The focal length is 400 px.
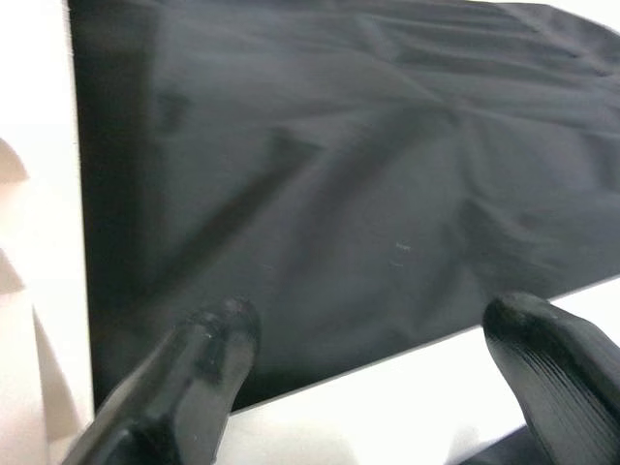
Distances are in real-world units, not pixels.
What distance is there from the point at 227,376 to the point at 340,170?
0.130 metres

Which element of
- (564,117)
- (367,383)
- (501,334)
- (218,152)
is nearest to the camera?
(501,334)

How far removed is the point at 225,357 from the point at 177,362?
0.045 feet

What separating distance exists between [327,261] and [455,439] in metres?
0.077

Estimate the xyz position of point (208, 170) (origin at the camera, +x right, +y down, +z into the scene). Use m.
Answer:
(-0.047, -0.028, 0.179)

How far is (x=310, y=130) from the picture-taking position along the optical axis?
0.672ft

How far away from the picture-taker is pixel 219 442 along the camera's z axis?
0.082 metres

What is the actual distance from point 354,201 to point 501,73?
189 millimetres

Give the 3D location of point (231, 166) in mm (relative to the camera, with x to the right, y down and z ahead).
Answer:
(-37, -30, 182)

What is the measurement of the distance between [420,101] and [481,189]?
72 millimetres

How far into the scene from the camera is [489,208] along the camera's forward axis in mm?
199

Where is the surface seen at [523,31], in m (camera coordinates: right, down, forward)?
(0.184, -0.176, 0.342)

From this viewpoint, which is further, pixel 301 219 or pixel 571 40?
pixel 571 40

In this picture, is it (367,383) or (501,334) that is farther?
(367,383)

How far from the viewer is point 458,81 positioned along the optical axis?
0.270 meters

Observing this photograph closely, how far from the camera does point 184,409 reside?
6.3cm

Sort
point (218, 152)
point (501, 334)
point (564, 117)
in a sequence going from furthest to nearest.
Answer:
1. point (564, 117)
2. point (218, 152)
3. point (501, 334)

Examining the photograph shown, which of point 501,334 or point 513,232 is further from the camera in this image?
point 513,232

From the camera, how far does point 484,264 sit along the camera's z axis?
0.590ft

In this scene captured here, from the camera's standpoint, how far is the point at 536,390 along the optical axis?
7.9 cm

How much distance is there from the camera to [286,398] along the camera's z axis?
0.412 feet

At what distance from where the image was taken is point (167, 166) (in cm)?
17.6

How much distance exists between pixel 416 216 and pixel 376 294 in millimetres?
49
